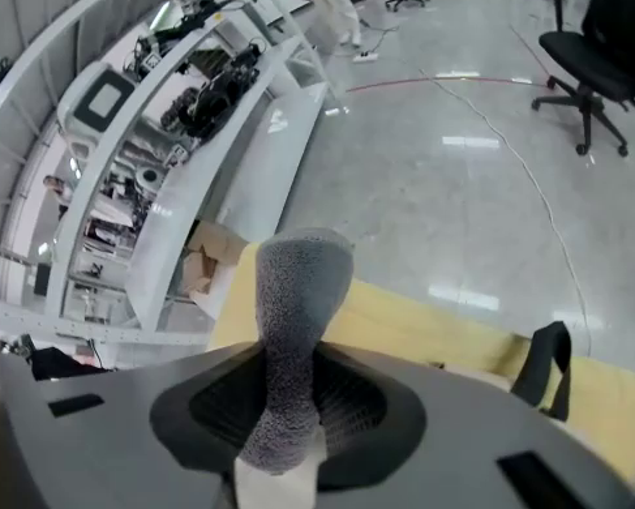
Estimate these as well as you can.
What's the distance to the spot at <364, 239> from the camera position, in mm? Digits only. 1007
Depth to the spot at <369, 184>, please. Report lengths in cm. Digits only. 107.4
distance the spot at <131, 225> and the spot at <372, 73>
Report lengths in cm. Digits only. 352.9
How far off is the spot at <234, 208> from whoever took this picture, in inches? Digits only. 50.1
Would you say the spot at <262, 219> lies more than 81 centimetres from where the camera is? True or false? true
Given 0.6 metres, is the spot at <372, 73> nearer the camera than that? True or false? false
